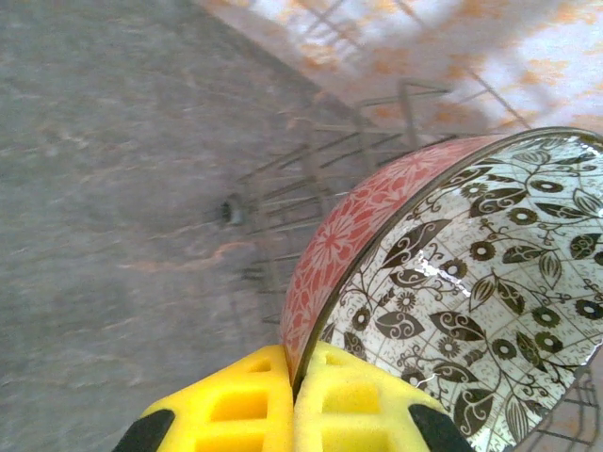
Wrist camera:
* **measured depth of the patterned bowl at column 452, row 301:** 14.6 centimetres.
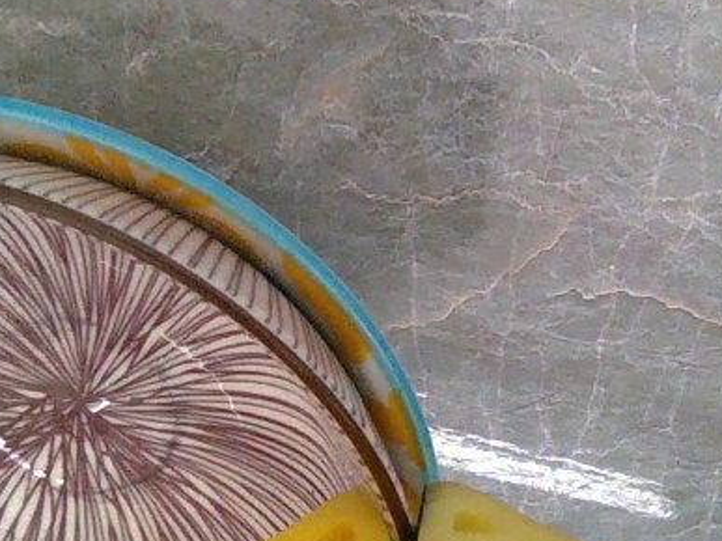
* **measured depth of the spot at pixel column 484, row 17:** 12.6 centimetres.
